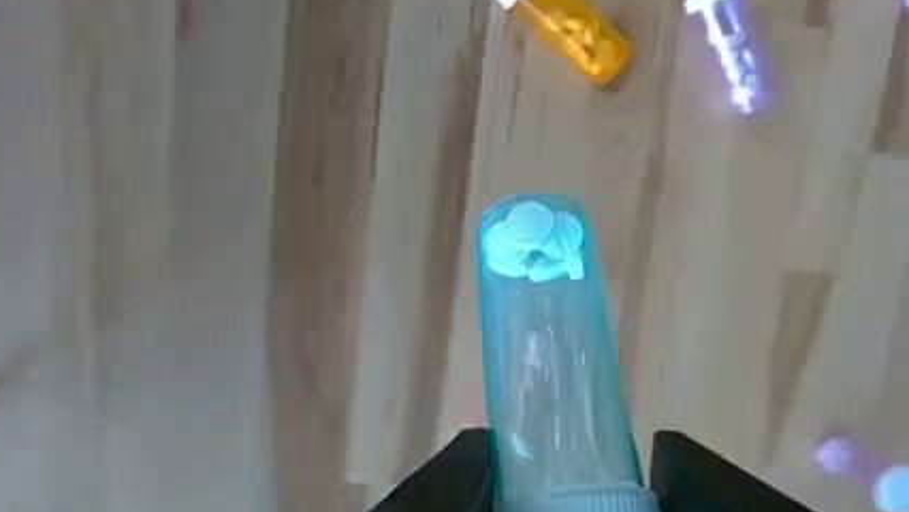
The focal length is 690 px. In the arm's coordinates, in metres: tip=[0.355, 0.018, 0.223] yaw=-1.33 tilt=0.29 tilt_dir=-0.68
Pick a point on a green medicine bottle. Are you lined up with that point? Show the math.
Green medicine bottle: pixel (555, 429)
Where the gripper would land: (584, 465)
Offset right in the picture ≈ -0.007 m
Offset up in the picture ≈ 0.009 m
Picture right, in the arm's axes = (cos(yaw), sin(yaw)) = (cos(-1.33), sin(-1.33)) = (0.238, -0.971)
Picture up, in the arm's axes = (-sin(yaw), cos(yaw)) = (0.971, 0.238)
Move = offset right * picture right + offset up * picture up = -0.007 * (0.238, -0.971) + 0.009 * (0.971, 0.238) = (0.007, 0.009) m
Target = tip + move = (0.355, 0.018) + (0.007, 0.009) = (0.362, 0.027) m
Length of the move = sqrt(0.007^2 + 0.009^2) = 0.011 m
Lined up (within 0.02 m)? 0.011 < 0.02, so yes
